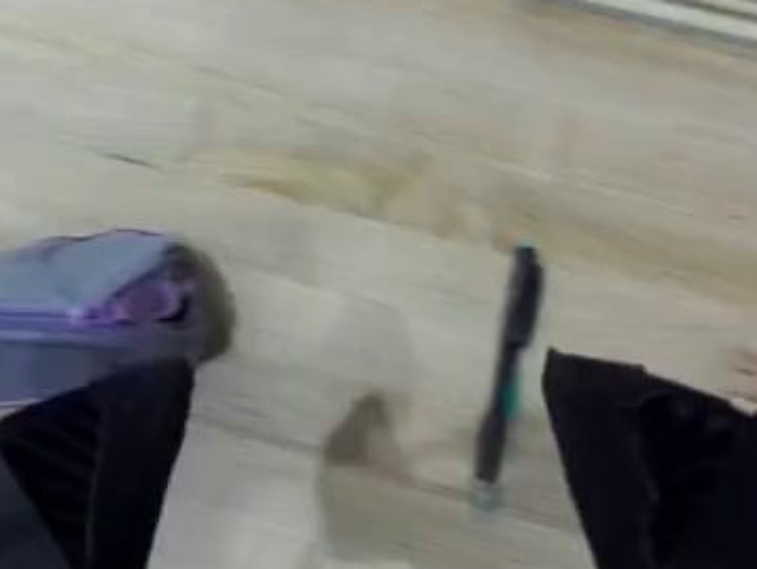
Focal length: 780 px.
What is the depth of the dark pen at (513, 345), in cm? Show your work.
Real size ≈ 14.3 cm
Opposite edges: (481, 508), (533, 248)
Apparent size = √((533 − 481)² + (508 − 248)²) = 265 px
Distance from the camera = focal length × real size / apparent size = 780 × 14.3 / 265 = 42.1 cm
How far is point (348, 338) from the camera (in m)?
0.43
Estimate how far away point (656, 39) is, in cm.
44.6
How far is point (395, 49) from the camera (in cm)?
45.6
